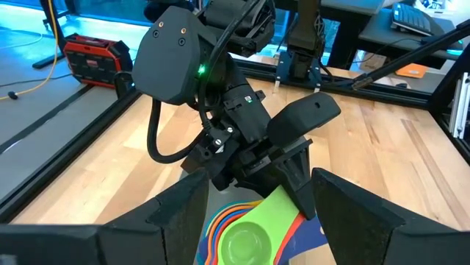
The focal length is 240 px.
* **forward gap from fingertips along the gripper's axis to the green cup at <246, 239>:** 8.5 cm.
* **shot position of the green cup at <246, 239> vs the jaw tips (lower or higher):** Lower.
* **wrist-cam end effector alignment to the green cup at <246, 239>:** Left: 0.2 cm, then down: 11.9 cm.
